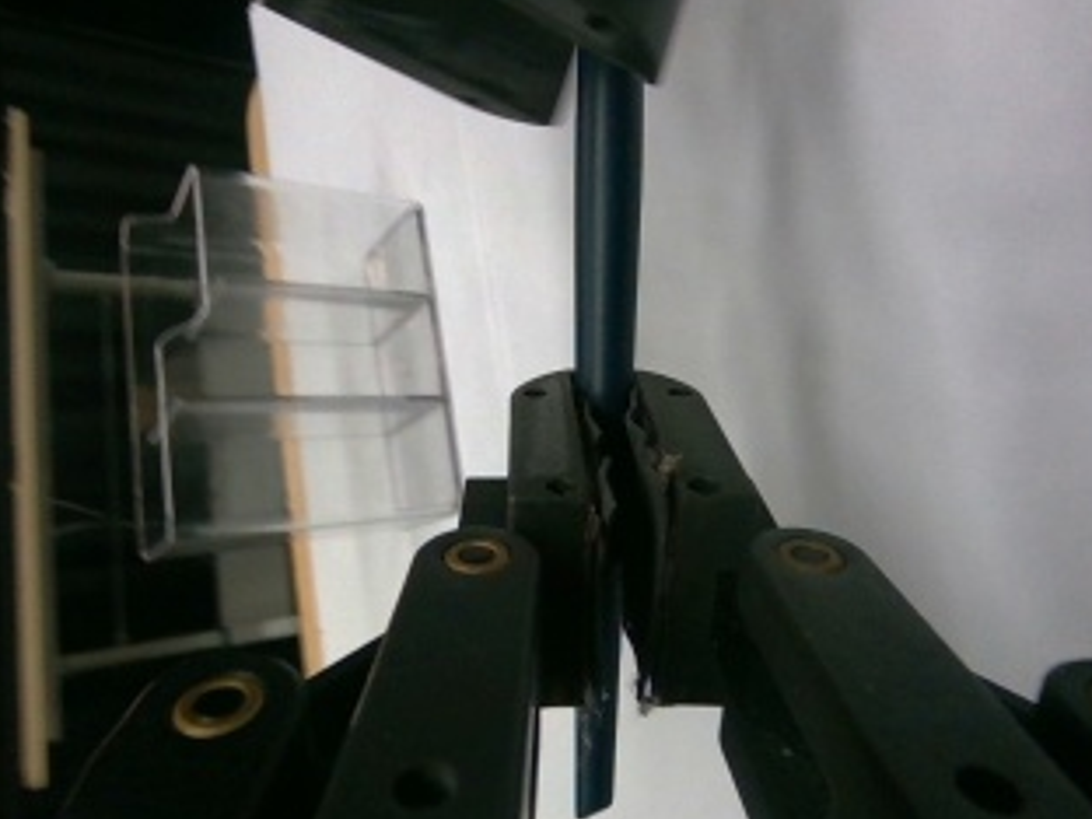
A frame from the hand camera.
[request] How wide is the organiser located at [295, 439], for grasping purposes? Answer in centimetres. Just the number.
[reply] 11.7
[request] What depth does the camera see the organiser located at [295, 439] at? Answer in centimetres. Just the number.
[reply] 25.5
